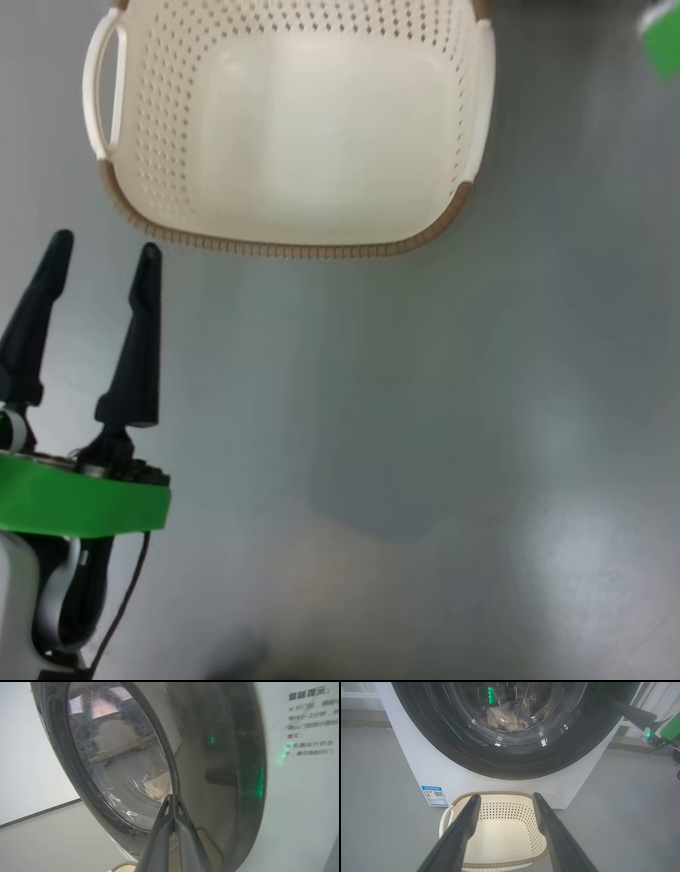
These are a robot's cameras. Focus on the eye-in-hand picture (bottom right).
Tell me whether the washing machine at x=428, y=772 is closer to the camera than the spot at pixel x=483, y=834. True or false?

true

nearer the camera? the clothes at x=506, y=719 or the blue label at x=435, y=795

The clothes is the nearer one.

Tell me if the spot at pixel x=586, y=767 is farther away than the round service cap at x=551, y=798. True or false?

false

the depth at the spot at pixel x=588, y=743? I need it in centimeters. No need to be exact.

Close to 29 cm.

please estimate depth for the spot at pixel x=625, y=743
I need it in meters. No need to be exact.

Around 1.17 m.

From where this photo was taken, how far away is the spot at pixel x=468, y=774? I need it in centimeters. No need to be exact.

Estimated at 39 cm.

